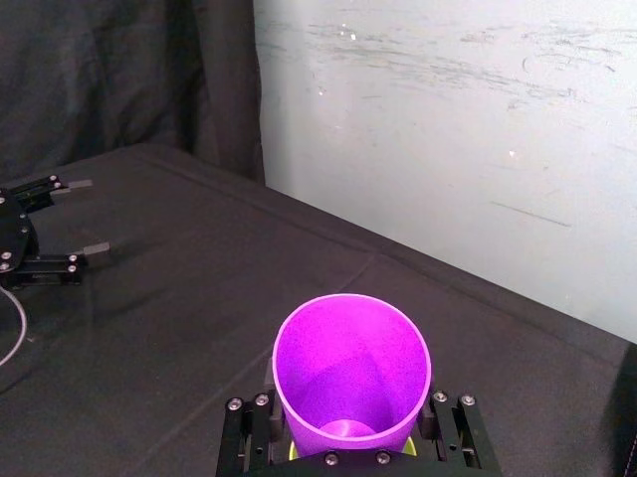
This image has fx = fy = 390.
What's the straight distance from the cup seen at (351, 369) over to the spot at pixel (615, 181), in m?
About 0.528 m.

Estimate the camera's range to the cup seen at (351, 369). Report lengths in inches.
The cup seen at (351, 369) sits about 7.3 in away.

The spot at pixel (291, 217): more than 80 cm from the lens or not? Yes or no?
No.

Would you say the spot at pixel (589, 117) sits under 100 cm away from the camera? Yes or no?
Yes.

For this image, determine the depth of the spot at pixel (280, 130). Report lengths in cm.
Around 95.3 cm.

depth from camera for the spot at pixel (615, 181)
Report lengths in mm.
522 mm or so.

